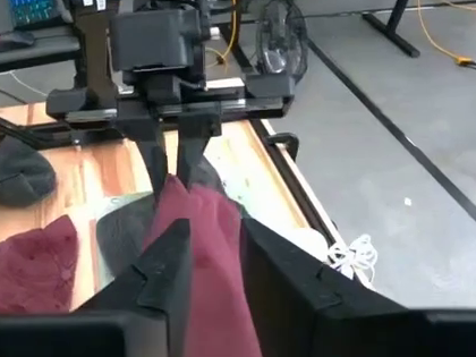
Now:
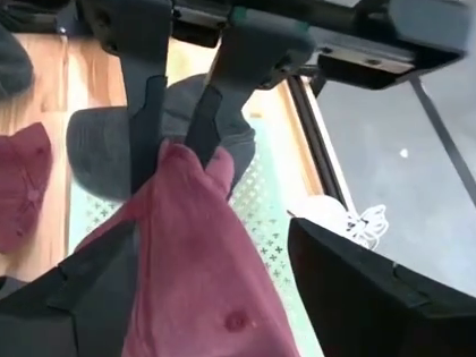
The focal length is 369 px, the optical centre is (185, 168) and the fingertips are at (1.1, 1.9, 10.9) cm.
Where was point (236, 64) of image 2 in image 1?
[188, 130]
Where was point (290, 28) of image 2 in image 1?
[212, 105]
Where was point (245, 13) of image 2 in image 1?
[189, 105]
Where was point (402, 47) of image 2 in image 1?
[269, 98]
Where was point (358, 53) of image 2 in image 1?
[253, 105]
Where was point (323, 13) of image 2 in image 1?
[225, 95]
